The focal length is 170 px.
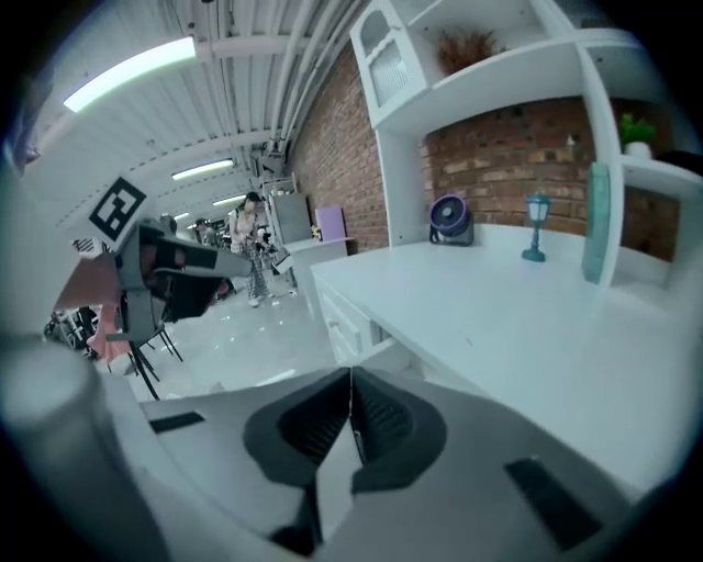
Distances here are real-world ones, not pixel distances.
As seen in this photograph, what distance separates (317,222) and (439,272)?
1.478m

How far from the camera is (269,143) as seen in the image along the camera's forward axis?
86.16 inches

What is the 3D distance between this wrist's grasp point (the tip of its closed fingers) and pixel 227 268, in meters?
0.155

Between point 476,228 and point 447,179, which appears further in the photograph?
point 447,179

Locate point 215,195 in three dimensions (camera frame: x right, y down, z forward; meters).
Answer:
(-3.734, -2.420, 3.416)

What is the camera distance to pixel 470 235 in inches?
21.14

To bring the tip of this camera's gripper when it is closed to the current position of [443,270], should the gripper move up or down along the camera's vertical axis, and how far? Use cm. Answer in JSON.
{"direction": "up", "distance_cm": 8.6}

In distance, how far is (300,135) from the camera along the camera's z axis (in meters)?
1.999

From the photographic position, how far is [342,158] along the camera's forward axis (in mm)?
1313

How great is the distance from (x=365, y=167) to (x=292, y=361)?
1.589 meters

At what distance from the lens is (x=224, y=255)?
0.490 feet

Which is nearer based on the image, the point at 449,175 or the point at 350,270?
the point at 350,270

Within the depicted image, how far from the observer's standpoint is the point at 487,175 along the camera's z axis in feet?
1.568

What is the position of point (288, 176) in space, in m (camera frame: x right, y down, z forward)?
(-1.488, -2.493, 3.258)

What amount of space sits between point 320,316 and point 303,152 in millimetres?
2422

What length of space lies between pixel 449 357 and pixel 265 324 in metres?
1.950

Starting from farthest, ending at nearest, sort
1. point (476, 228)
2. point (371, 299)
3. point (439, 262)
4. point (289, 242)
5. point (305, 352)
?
point (289, 242)
point (305, 352)
point (476, 228)
point (439, 262)
point (371, 299)

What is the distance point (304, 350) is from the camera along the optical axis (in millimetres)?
1280

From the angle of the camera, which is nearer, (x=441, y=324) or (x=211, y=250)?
(x=211, y=250)

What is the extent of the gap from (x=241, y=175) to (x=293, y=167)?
2201 millimetres

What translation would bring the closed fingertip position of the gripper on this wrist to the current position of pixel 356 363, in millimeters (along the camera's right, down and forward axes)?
(11, 57, 111)

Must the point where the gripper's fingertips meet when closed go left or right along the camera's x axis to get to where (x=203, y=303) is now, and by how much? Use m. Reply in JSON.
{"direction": "left", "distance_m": 0.172}

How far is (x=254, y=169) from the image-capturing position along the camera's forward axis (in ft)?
10.143

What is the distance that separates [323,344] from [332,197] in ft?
5.057

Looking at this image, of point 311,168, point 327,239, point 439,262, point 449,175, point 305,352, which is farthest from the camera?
point 311,168

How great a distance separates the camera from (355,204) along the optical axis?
1.384 metres

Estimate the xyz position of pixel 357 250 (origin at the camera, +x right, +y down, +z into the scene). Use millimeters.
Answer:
(41, -335, 1608)
